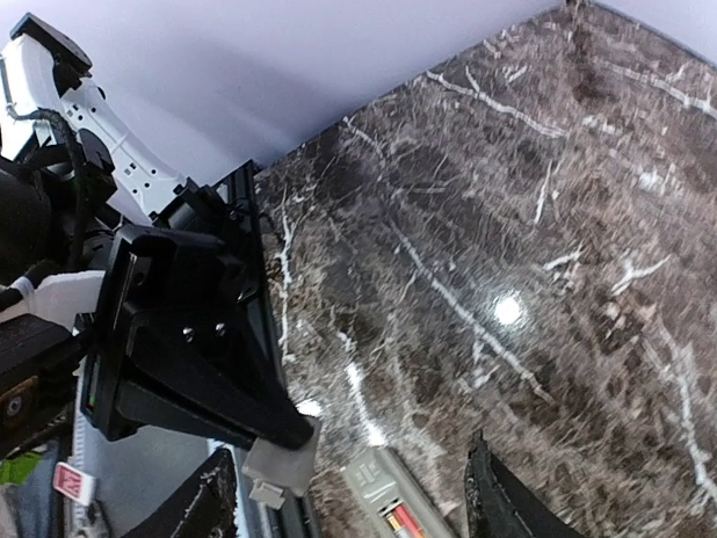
<question>Which sits closer to the camera, the surface at [499, 337] or the surface at [281, 111], in this frame?</question>
<answer>surface at [499, 337]</answer>
<question>What's the length of the vector from the surface at [456, 390] to the surface at [451, 356] in mm? Digits only.</question>
<answer>33</answer>
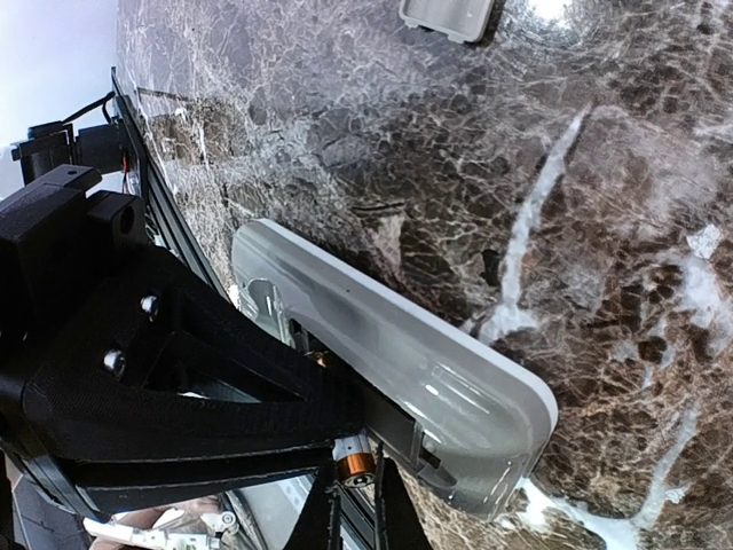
<question>Which sits closer to the camera, the surface at [133, 94] or the surface at [81, 289], in this frame?</question>
<answer>surface at [81, 289]</answer>
<question>What's the length of the vector from the surface at [133, 94] to the surface at [81, 289] in mm? Digits only.</question>
<answer>394</answer>
